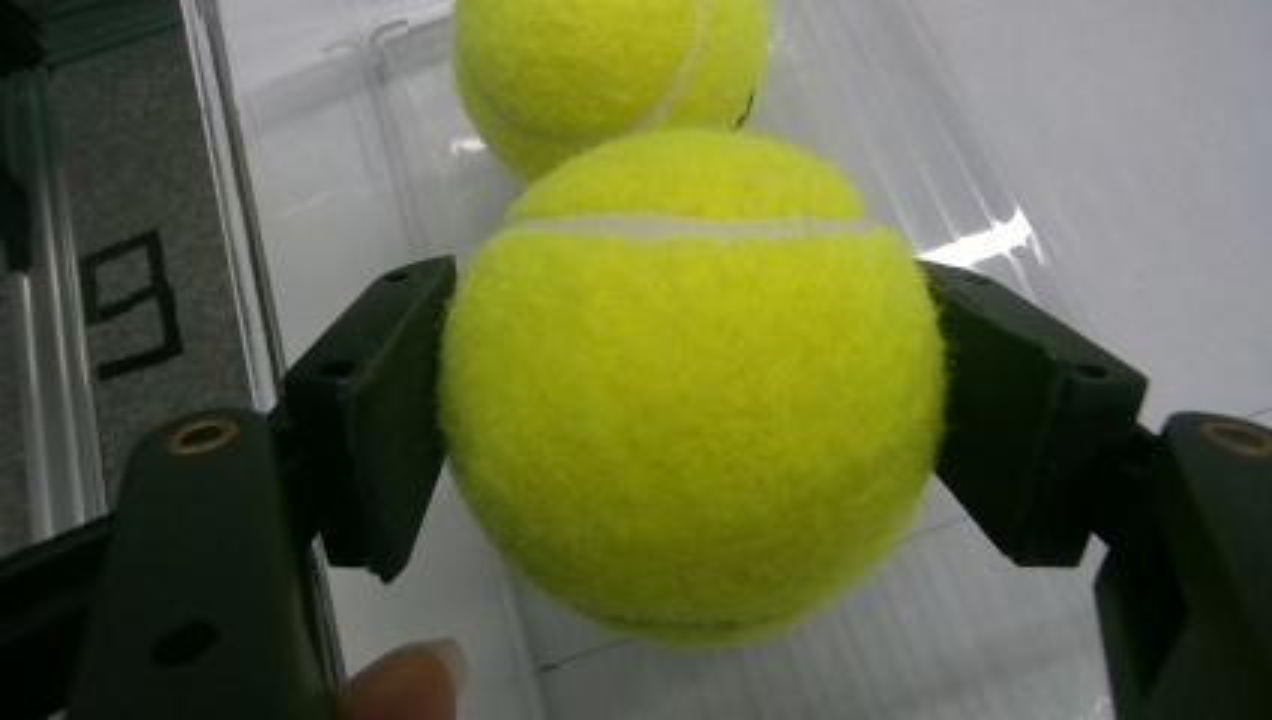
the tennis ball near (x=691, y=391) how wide 0.068 meters
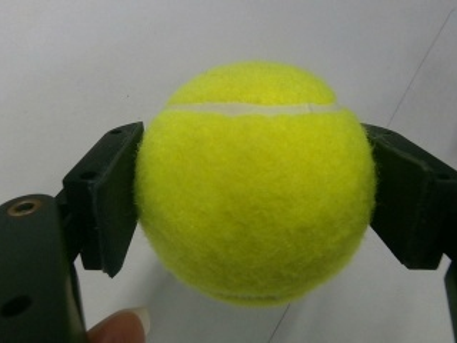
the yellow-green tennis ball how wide 0.067 meters
